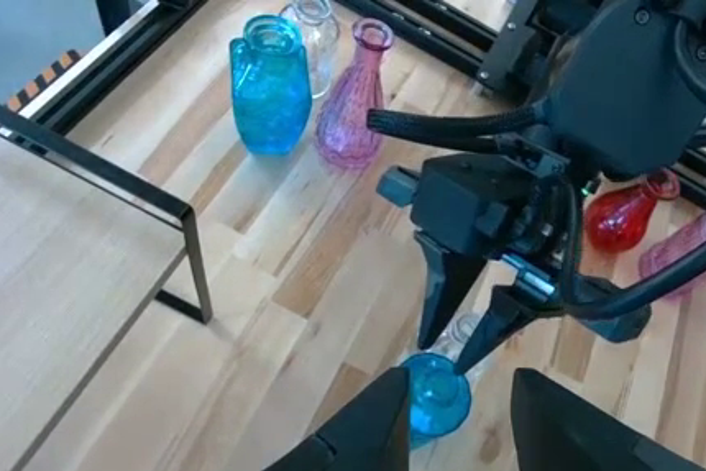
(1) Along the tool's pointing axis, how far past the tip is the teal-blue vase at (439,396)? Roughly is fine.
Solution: 24 centimetres
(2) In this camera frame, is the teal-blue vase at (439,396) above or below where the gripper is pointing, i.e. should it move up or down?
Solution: down
